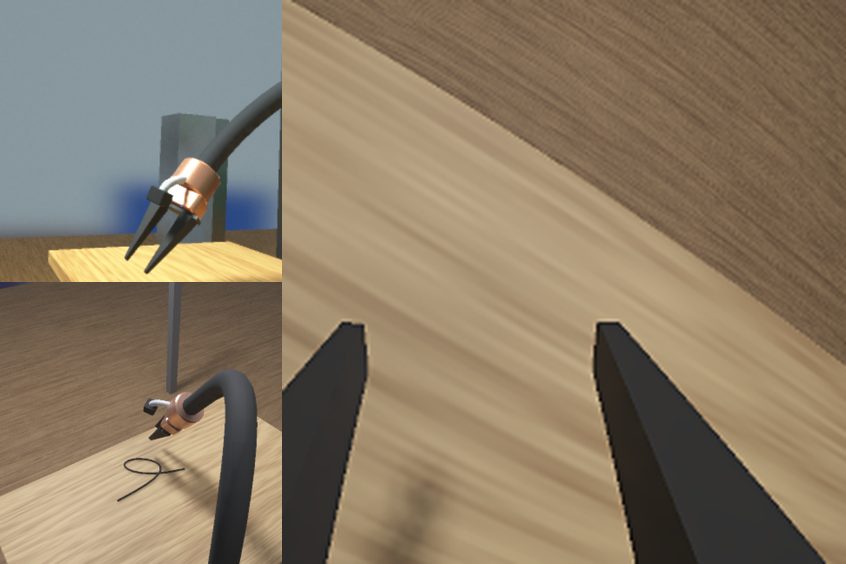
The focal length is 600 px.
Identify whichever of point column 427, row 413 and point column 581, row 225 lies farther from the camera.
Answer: point column 581, row 225
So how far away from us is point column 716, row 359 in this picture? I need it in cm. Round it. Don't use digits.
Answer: eighteen centimetres
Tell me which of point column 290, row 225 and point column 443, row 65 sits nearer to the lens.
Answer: point column 290, row 225
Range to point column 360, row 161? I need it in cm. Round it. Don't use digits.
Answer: fifteen centimetres
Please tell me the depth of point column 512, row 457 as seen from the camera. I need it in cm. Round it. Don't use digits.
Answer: fifteen centimetres
